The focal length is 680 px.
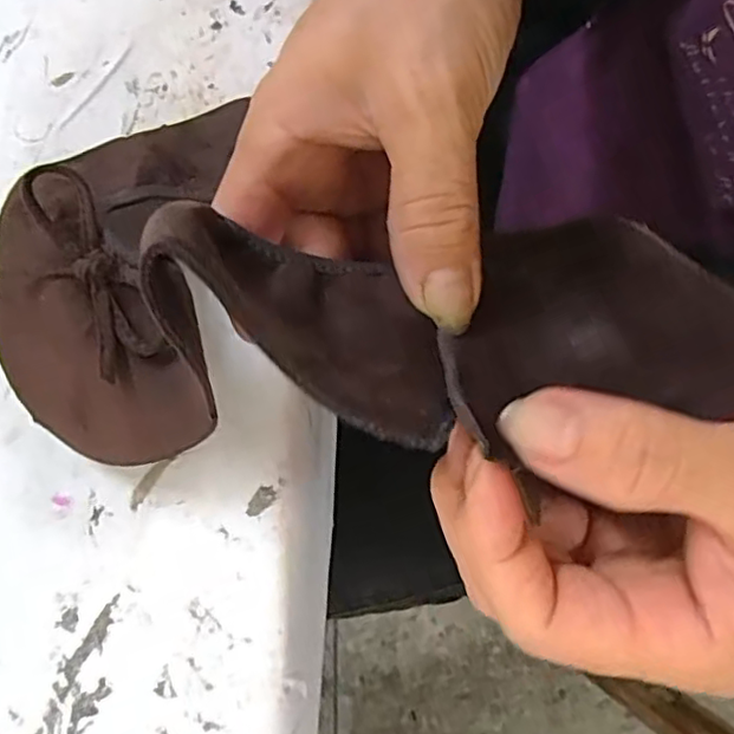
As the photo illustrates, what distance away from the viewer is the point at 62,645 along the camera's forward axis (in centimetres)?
23.1

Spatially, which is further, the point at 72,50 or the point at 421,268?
the point at 72,50

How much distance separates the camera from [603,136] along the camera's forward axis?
31.6 cm

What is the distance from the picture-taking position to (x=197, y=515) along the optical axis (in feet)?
0.78

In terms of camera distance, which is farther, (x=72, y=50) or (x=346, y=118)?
(x=72, y=50)

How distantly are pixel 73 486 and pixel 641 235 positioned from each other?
0.671 ft

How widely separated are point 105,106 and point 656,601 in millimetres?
246

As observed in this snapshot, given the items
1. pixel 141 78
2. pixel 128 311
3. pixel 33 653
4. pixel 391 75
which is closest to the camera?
pixel 391 75

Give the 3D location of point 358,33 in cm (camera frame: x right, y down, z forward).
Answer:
(-0.2, -8.4, 15.9)

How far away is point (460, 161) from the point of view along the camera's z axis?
0.16m

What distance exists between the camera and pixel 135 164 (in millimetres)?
235

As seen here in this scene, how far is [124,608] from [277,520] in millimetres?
56

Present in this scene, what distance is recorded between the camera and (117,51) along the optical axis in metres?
0.26

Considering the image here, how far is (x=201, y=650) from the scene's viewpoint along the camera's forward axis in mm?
234

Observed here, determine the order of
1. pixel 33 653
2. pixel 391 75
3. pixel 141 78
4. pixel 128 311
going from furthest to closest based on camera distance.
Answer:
pixel 141 78
pixel 33 653
pixel 128 311
pixel 391 75

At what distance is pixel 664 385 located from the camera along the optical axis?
0.621 feet

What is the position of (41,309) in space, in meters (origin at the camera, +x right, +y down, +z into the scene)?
(-0.104, -0.020, 0.213)

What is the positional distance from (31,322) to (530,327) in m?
0.16

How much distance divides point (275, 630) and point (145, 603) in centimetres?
4.3

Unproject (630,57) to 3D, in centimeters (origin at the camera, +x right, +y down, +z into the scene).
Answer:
(12.5, -14.8, 30.8)

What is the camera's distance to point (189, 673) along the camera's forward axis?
23.3 cm

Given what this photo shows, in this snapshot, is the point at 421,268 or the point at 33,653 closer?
the point at 421,268

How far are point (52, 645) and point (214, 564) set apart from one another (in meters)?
0.06
